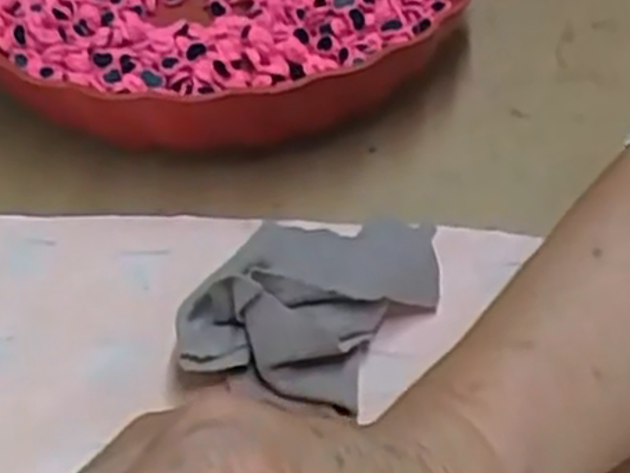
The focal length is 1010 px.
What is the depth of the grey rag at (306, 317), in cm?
33.8
